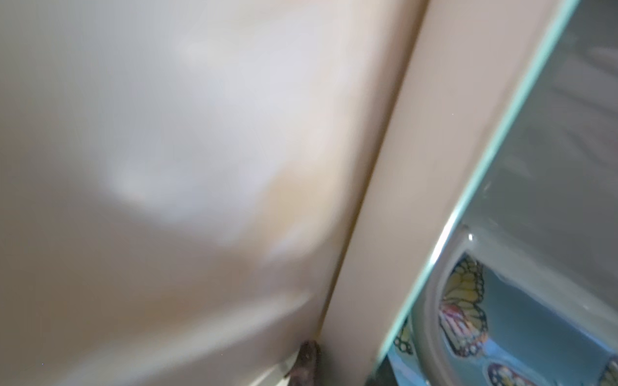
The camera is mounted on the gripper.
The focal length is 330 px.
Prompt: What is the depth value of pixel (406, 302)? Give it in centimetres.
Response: 8.0

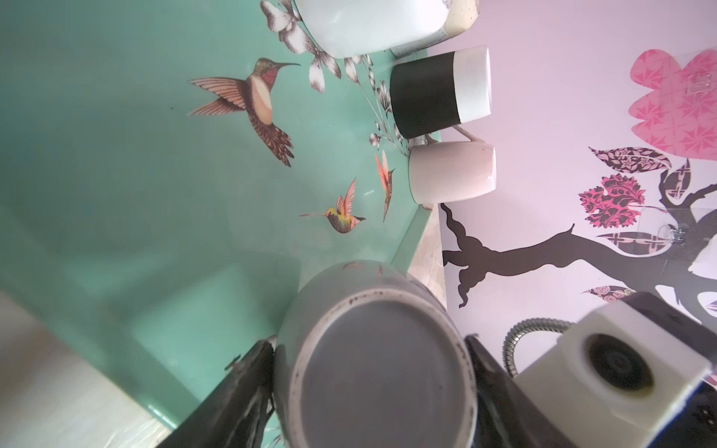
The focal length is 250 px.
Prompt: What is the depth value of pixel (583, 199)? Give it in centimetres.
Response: 43.3

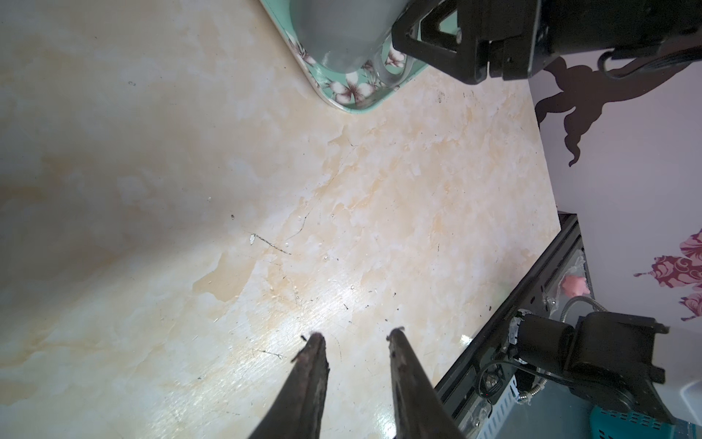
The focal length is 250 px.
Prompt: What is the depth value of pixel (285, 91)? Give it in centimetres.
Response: 21.0

